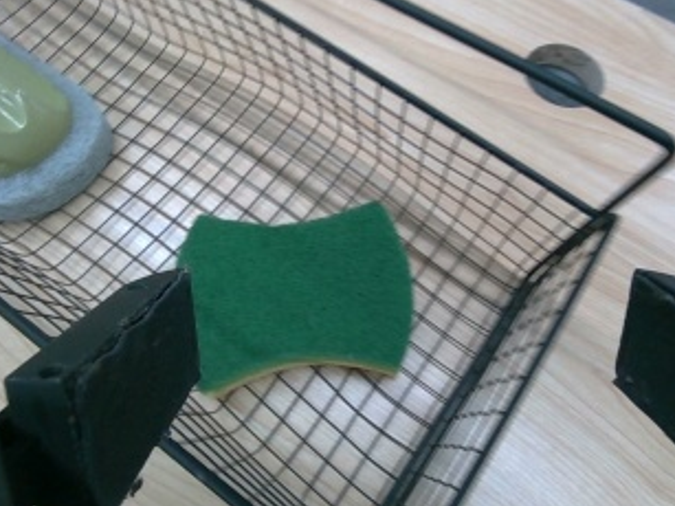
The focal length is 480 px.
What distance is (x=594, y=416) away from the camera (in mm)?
208

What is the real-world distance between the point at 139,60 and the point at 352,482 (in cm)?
25.6

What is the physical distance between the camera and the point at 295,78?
0.28m

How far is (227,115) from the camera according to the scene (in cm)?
27.0

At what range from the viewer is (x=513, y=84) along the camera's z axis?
0.920 ft

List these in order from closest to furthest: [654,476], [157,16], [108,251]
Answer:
1. [654,476]
2. [108,251]
3. [157,16]

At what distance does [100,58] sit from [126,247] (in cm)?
12.4

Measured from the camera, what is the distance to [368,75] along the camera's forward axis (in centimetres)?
18.6

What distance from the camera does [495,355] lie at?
0.716 ft

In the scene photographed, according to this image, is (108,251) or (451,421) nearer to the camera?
(451,421)

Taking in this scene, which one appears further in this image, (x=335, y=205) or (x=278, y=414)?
(x=335, y=205)

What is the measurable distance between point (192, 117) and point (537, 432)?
0.24m

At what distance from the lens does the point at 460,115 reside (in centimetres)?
27.2

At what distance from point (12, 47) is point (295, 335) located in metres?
0.23

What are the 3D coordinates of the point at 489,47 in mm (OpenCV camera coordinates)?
(43, -59, 134)

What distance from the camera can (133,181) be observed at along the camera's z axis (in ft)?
0.84

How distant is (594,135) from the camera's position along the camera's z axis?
0.27m

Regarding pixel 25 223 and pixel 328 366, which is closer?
pixel 328 366

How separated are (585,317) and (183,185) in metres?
0.21

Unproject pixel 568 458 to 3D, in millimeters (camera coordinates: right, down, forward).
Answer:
(101, 90, 201)

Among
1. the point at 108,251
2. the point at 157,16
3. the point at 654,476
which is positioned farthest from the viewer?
the point at 157,16

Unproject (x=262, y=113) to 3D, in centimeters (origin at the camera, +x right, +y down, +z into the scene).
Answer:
(-4.1, -7.8, 27.1)

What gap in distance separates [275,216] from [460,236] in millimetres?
95
